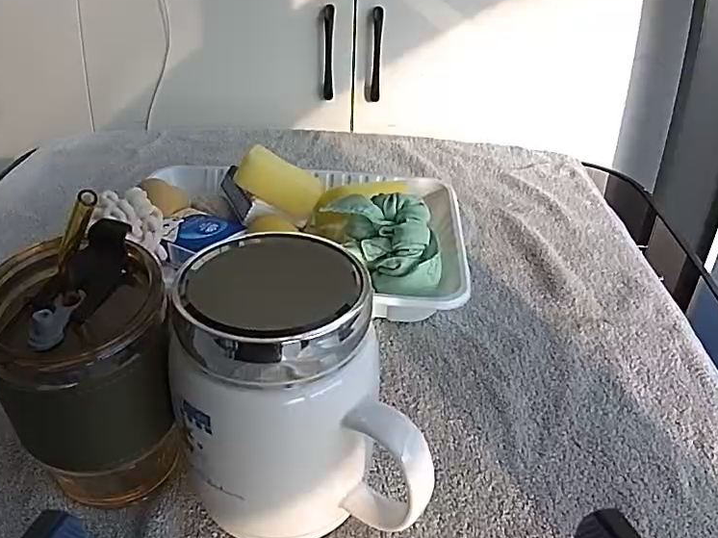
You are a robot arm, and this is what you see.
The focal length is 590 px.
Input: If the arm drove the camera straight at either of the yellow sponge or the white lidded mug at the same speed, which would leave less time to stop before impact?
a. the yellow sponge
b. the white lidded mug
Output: b. the white lidded mug
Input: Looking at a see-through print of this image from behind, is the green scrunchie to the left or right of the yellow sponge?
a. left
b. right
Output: a. left
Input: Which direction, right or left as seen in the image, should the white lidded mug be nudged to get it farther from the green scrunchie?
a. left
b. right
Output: a. left
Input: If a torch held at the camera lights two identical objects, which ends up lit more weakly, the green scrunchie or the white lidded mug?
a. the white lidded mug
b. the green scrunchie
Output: b. the green scrunchie
